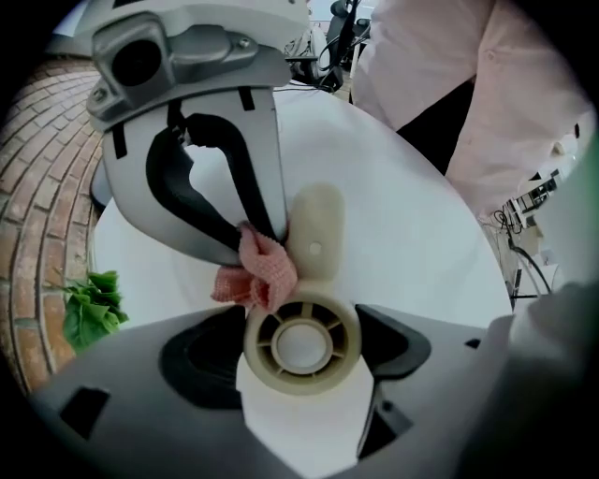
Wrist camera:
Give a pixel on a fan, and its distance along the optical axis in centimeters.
(314, 268), 8.8 centimeters
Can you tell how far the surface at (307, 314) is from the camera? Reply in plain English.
Somewhere near 7.5 centimeters.
